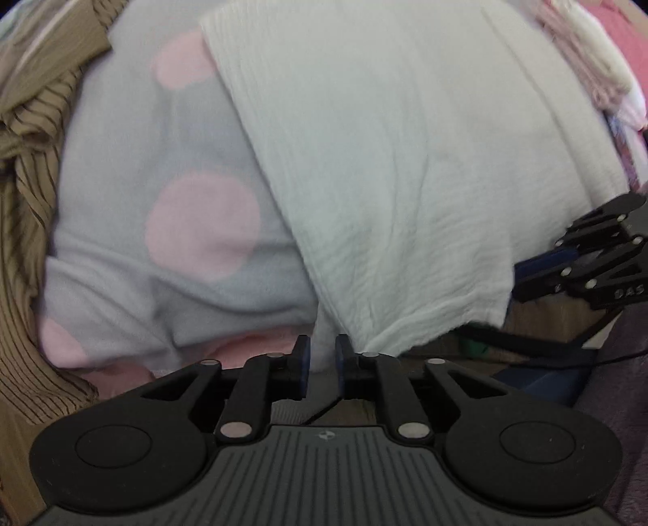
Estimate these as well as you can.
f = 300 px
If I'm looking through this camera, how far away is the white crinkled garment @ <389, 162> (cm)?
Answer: 18.4 centimeters
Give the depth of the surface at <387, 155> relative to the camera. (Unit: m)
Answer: 0.184 meters
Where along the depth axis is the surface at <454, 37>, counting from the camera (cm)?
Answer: 22.7 centimeters
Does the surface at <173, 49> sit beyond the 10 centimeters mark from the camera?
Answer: yes
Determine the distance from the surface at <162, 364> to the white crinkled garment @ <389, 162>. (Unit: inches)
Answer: 7.9 inches
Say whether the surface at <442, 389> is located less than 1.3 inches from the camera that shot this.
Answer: no
